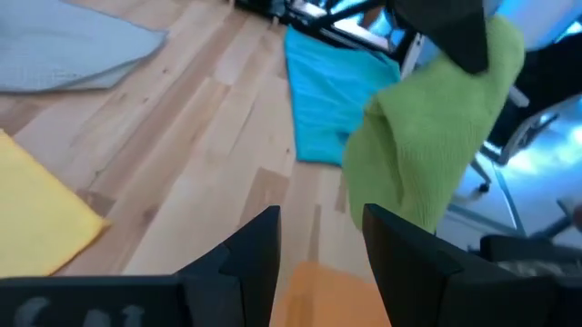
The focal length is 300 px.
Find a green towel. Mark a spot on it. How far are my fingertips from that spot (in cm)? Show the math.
Where the fingertips would meet: pixel (321, 218), depth ~ 11.0 cm
Green towel: pixel (427, 146), depth ~ 17.7 cm
Ahead = object depth - fingertip depth = 17.7 - 11.0 = 6.7 cm
Right of the fingertips ~ 7.1 cm
Down from the fingertips ~ -3.1 cm
Total distance = sqrt(ahead**2 + right**2 + down**2) = sqrt(6.7**2 + 7.1**2 + (-3.1)**2) = 10.2 cm
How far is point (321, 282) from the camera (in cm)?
33.8
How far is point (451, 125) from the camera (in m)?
0.177
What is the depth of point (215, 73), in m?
0.502
